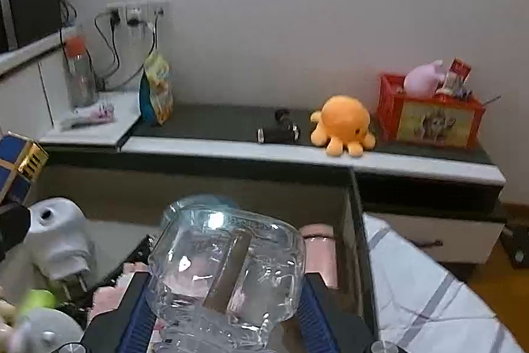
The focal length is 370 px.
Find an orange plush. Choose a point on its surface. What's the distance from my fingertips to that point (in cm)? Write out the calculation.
Where the fingertips would meet: pixel (227, 291), depth ≈ 12.9 cm
Orange plush: pixel (343, 118), depth ≈ 98.1 cm
Ahead = object depth - fingertip depth = 98.1 - 12.9 = 85.2 cm
Right of the fingertips ≈ 33.1 cm
Down from the fingertips ≈ -23.4 cm
Distance = sqrt(ahead^2 + right^2 + down^2) = sqrt(85.2^2 + 33.1^2 + (-23.4)^2) = 94.4 cm
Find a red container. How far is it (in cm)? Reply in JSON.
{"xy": [443, 121], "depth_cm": 98.9}
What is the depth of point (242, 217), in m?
0.134
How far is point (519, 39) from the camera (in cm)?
94.4
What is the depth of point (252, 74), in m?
1.249
